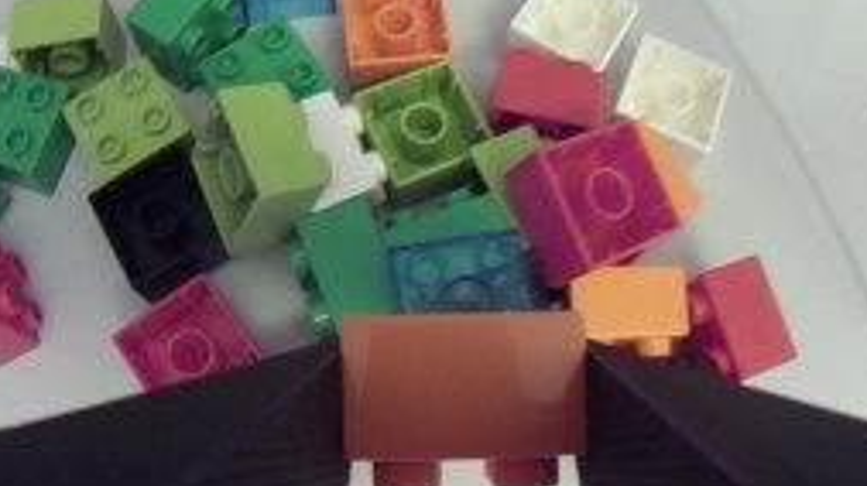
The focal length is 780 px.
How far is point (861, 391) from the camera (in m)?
0.223
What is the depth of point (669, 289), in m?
0.198
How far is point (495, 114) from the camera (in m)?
0.219
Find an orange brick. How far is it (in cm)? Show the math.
Location: (388, 5)
Edges: (342, 35), (448, 20)
Span in pixels = √((448 - 342)² + (35 - 20)²) = 107 px
True span ≈ 3.4 cm
Depth = focal length · true span / span in pixels = 780 · 3.4 / 107 = 24.8 cm
